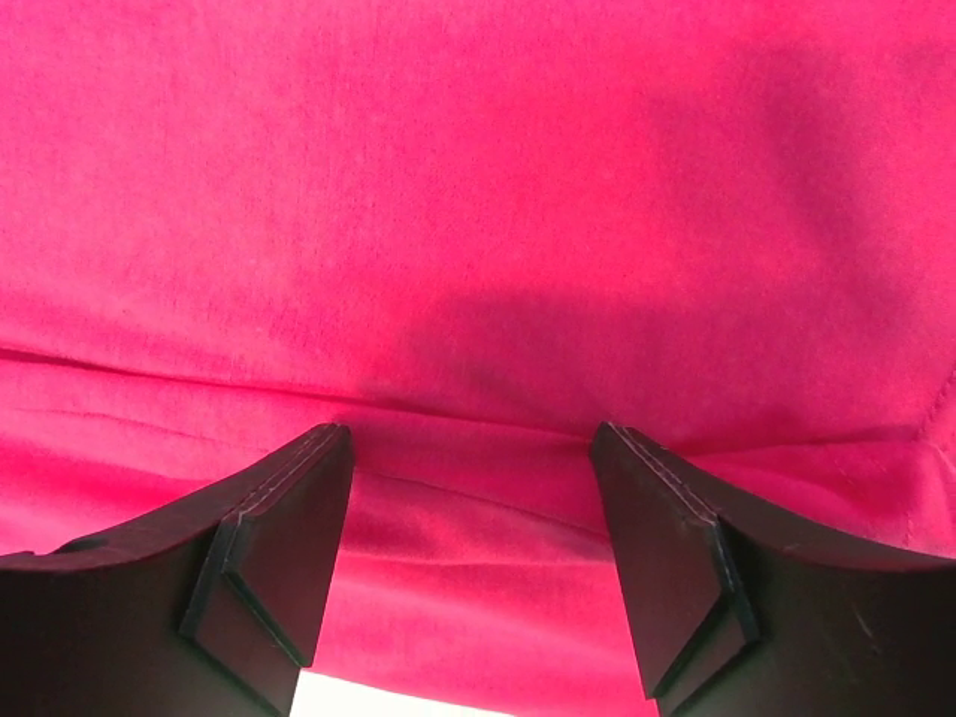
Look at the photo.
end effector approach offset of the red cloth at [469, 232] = 2.9 cm.
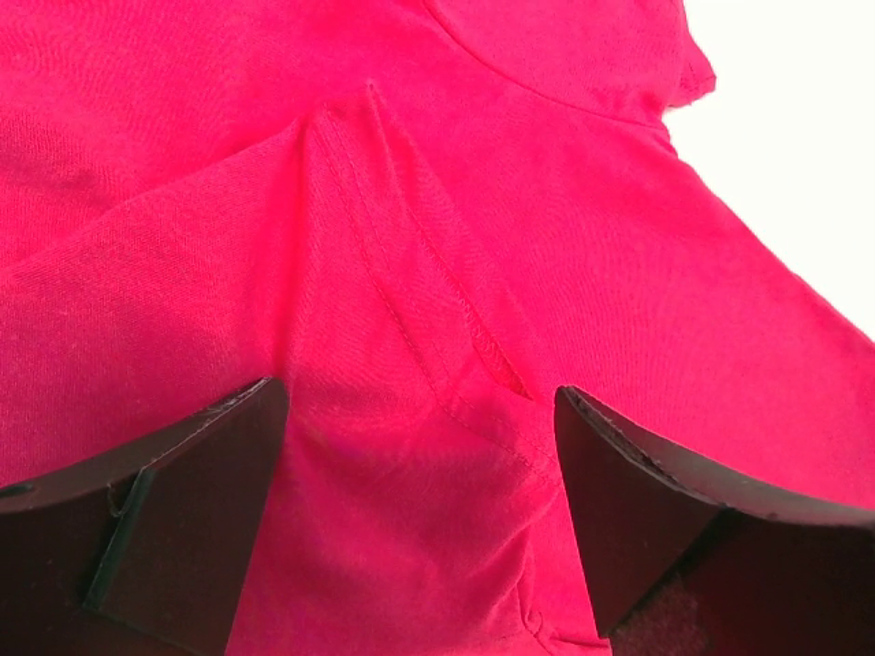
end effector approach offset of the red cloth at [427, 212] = 5.6 cm.
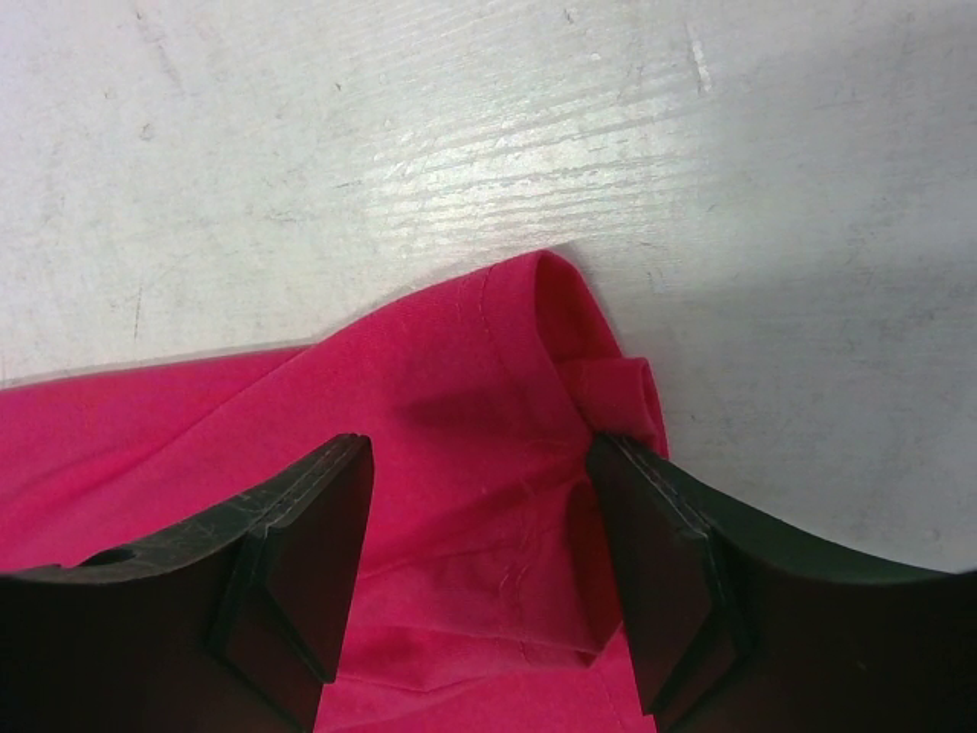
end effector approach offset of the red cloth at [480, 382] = 1.0 cm.
